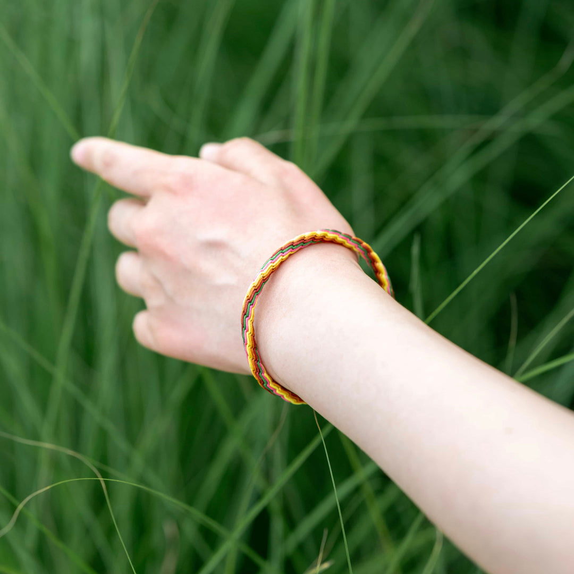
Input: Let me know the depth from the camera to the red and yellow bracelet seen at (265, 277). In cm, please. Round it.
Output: 28 cm.
